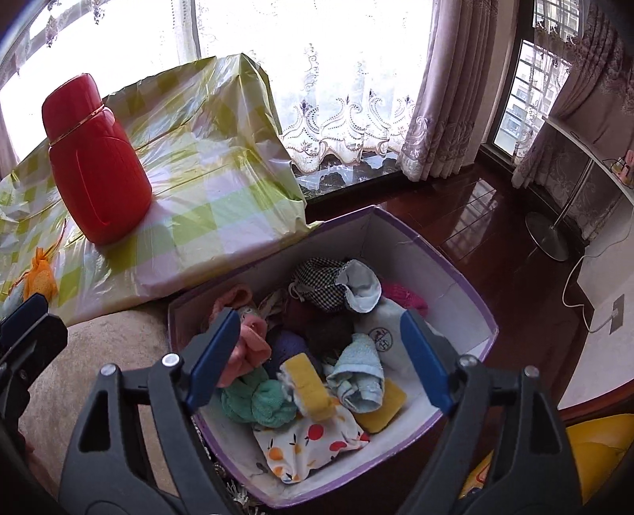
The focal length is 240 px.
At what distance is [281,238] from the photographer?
25.7 centimetres

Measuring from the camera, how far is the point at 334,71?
0.75 metres

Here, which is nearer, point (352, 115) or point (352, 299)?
point (352, 299)

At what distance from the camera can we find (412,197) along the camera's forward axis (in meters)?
1.28

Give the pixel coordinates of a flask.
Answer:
(96, 166)

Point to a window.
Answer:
(337,79)

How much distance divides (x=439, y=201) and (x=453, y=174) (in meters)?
0.37

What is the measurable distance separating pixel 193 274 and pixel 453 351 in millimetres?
237

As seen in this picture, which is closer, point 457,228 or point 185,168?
point 185,168

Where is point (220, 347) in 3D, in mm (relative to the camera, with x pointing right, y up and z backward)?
(-41, -42, -88)

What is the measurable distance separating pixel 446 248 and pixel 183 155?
3.684 feet

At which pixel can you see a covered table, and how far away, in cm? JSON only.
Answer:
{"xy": [221, 166], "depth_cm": 34.6}

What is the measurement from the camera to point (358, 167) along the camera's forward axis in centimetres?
127.7

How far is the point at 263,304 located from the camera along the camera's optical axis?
1.002 feet

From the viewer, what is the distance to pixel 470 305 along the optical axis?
25.1 centimetres

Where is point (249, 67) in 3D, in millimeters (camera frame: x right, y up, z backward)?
(-119, 300, -317)

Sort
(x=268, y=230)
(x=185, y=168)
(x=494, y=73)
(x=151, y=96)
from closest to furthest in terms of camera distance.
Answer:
1. (x=268, y=230)
2. (x=185, y=168)
3. (x=151, y=96)
4. (x=494, y=73)

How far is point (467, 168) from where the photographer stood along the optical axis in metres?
1.52

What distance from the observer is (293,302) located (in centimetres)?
30.0

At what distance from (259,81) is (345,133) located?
76.5cm

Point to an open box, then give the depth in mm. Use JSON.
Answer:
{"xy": [455, 285], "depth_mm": 269}
